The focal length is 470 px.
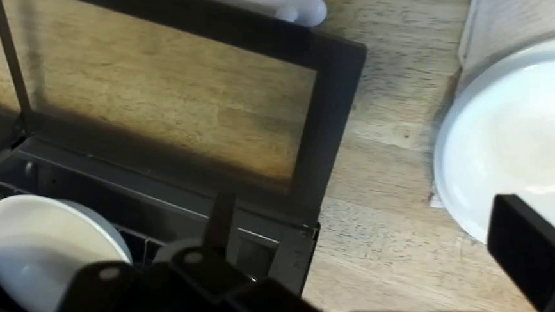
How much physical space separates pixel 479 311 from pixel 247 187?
24.0 centimetres

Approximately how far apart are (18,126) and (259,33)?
25.7 cm

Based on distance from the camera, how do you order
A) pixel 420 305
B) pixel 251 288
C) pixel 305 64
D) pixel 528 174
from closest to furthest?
pixel 251 288
pixel 305 64
pixel 528 174
pixel 420 305

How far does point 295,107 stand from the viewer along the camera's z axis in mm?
381

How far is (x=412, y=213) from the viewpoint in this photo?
400 mm

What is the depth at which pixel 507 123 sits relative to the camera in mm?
329

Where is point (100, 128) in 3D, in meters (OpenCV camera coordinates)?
(-0.166, -0.026, 0.441)

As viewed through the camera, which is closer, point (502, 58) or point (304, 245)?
point (502, 58)

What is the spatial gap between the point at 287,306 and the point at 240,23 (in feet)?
0.78

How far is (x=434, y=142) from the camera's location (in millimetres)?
365

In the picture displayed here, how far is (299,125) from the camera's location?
1.270 feet

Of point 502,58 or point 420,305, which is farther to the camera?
point 420,305

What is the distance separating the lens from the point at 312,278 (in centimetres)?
46.5

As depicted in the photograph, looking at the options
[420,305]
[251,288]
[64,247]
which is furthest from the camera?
[420,305]

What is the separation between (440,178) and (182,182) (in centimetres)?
21.6

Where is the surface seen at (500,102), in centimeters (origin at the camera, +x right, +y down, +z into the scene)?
(15.0, -3.6, 31.5)

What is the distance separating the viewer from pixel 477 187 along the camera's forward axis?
0.34 m

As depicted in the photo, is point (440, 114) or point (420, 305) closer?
point (440, 114)

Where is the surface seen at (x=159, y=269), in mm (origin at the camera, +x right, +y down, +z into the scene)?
(-29, 28, 117)

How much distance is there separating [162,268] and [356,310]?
0.39 metres

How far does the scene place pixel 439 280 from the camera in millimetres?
425

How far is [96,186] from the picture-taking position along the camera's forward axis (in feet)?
1.41

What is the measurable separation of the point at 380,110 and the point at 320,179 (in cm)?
7.1
